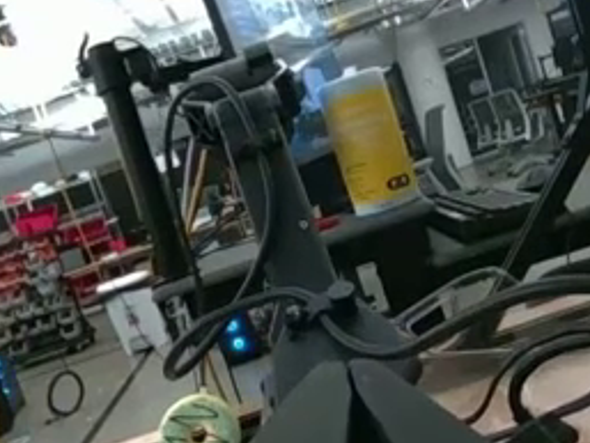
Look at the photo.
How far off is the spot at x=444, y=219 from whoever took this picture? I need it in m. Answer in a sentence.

The spot at x=444, y=219 appears at a camera distance of 1.170 metres.

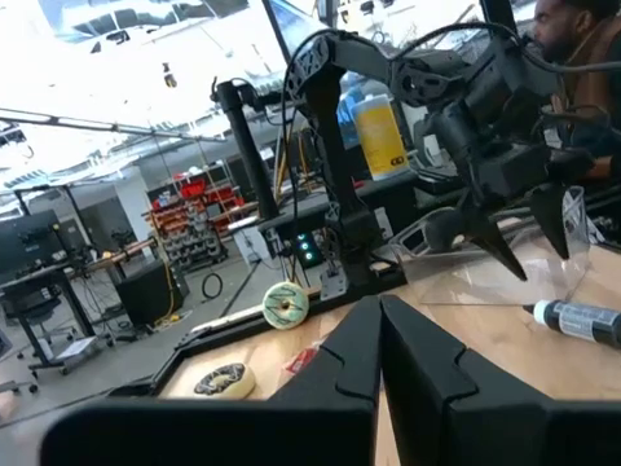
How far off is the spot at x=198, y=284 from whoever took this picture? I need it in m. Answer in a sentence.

The spot at x=198, y=284 appears at a camera distance of 5.814 metres.

